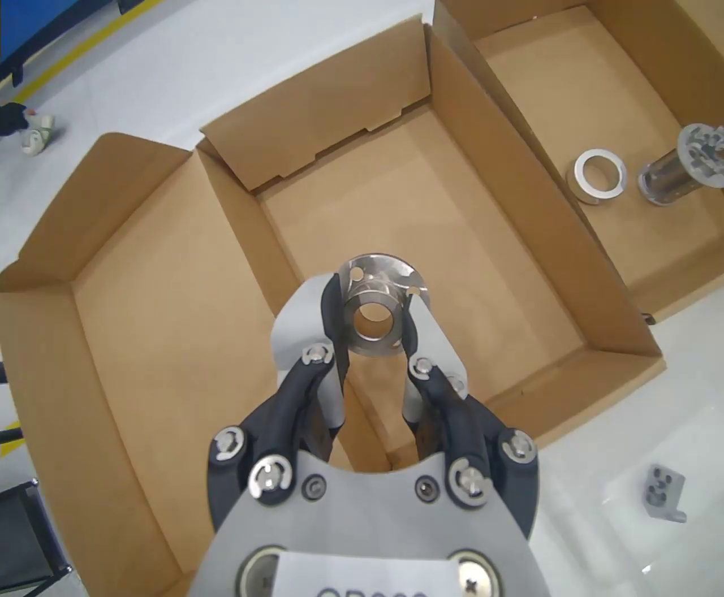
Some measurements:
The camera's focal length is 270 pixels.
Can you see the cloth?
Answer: no
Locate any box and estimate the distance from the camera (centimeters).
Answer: (x=429, y=216), 25 cm
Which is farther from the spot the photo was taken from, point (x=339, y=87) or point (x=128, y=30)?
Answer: point (x=128, y=30)
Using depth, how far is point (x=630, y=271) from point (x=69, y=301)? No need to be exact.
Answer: 53 cm
